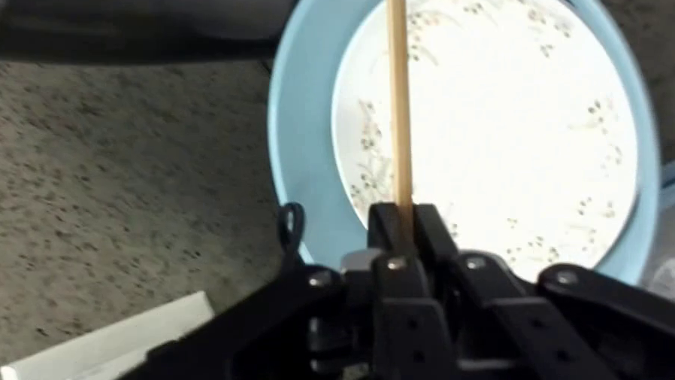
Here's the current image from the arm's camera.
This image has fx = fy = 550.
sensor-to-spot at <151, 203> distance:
348 mm.
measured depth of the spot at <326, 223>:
354 mm.
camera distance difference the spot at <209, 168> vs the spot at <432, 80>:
87 mm.
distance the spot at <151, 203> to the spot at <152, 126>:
59 mm.
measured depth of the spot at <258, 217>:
386 mm.
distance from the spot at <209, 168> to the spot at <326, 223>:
95 mm.
